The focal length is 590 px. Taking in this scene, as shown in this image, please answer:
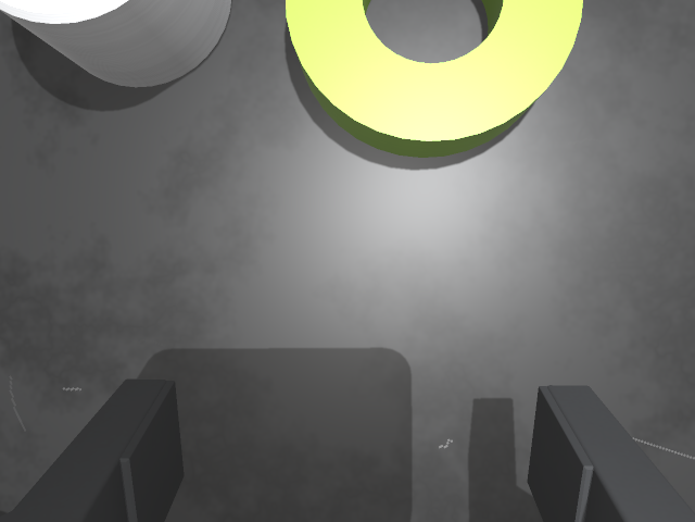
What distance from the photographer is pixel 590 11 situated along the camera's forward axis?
15.1 centimetres

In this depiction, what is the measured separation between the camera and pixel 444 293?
0.151 m

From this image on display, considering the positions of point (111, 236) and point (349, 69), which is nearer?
point (349, 69)

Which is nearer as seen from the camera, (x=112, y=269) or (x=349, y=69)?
(x=349, y=69)

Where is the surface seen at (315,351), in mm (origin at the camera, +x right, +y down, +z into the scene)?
(-8, 23, 153)

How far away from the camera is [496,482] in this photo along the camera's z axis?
150 mm

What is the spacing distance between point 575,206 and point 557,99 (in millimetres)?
28

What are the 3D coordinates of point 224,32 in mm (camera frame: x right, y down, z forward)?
(-32, -60, 155)

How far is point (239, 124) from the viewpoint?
15.5 cm

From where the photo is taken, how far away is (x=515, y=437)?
150 mm

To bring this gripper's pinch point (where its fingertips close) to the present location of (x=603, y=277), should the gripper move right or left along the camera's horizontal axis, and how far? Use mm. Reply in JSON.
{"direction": "right", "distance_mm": 63}

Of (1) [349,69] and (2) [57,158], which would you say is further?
(2) [57,158]

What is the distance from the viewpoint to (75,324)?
0.156m

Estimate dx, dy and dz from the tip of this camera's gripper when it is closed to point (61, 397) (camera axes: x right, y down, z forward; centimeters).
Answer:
(-7.7, 0.5, 4.7)

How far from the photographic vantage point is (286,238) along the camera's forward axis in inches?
6.04

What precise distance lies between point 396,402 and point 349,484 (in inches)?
0.95

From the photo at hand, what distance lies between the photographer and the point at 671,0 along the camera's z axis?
0.150 meters

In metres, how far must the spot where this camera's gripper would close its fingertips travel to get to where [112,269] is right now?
0.084

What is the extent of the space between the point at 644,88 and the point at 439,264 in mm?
68

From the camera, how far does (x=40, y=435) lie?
155 millimetres

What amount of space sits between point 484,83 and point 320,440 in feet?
0.315

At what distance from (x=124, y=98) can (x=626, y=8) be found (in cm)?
13.2

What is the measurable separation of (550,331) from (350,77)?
0.080 meters

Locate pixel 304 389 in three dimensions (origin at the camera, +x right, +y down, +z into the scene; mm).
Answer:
(-11, 33, 152)
